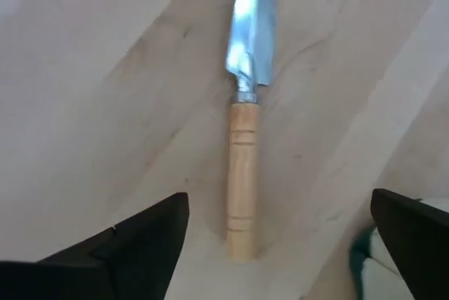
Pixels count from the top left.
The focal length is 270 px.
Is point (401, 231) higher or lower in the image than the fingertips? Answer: lower
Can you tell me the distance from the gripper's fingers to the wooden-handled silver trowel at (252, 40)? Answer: 3.6 inches
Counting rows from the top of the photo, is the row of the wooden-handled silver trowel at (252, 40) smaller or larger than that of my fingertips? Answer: smaller
